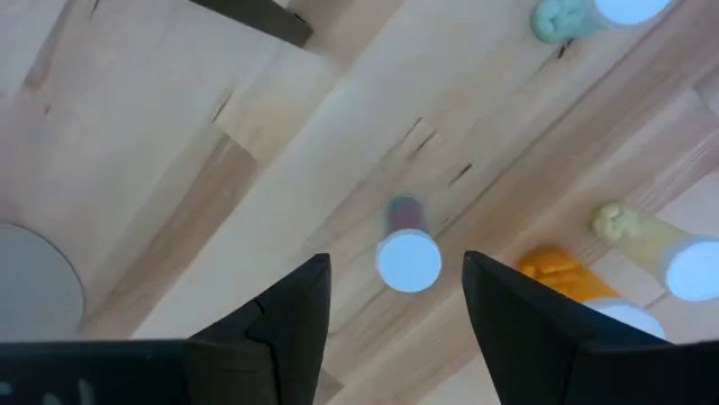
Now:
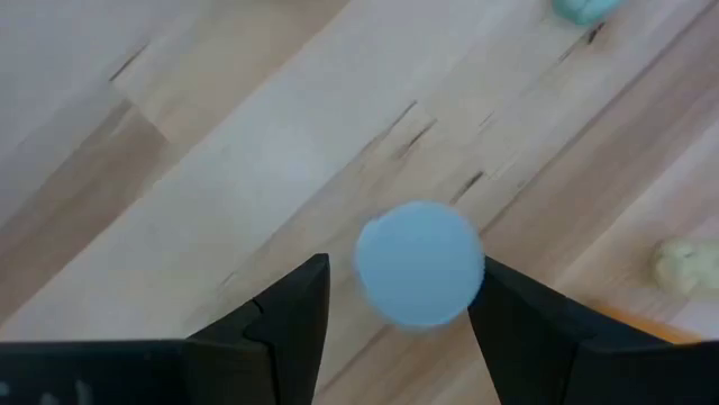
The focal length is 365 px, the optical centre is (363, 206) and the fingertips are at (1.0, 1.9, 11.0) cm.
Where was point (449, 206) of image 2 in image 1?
[447, 188]
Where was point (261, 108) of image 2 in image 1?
[313, 131]
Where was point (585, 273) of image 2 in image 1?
[544, 228]
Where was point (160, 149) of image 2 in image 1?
[250, 166]
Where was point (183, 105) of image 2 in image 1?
[262, 134]
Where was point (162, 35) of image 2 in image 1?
[241, 84]
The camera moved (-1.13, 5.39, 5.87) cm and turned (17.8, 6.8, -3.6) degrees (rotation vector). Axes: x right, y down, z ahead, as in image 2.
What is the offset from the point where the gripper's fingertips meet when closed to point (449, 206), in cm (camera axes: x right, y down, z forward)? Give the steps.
Match in image 1: (447, 188)
Lens distortion: small
Without the rotation = (447, 188) rotated by (-17.8, -6.8, 3.6) degrees = (402, 307)
Shift in y = 307 - 206 = 101 px
Pixels from centre = 307 - 206 = 101 px
Depth = (focal length * move down - pixels from centre * move ahead) / shift = (365 * 5.39 - 101 * 5.87) / 101 = (1967.35 - 592.87) / 101 = 1374.48 / 101 = 13.6 cm
Right of the camera = (x - centre x) * depth / focal length = (449 - 363) * 13.6 / 365 = 3.2 cm
Down from the camera = (y - centre y) * depth / focal length = (206 - 206) * 13.6 / 365 = 0.0 cm
Offset = (right, down, depth) - fingertips = (3.2, 0.0, 13.6) - (1.0, 1.9, 11.0) = (2.2, -1.9, 2.6) cm
Between the fingers? no
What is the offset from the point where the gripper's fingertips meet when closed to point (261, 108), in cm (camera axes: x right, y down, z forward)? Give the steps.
Match in image 1: (313, 131)
Lens distortion: small
Without the rotation = (313, 131) rotated by (-17.8, -6.8, 3.6) degrees = (270, 241)
Shift in y = 241 - 108 = 133 px
Pixels from centre = 241 - 206 = 35 px
Depth = (focal length * move down - pixels from centre * move ahead) / shift = (365 * 5.39 - 35 * 5.87) / 133 = (1967.35 - 205.45) / 133 = 1761.9 / 133 = 13.2 cm
Right of the camera = (x - centre x) * depth / focal length = (261 - 363) * 13.2 / 365 = -3.7 cm
Down from the camera = (y - centre y) * depth / focal length = (108 - 206) * 13.2 / 365 = -3.5 cm
Offset = (right, down, depth) - fingertips = (-3.7, -3.5, 13.2) - (1.0, 1.9, 11.0) = (-4.7, -5.4, 2.2) cm
Between the fingers? no
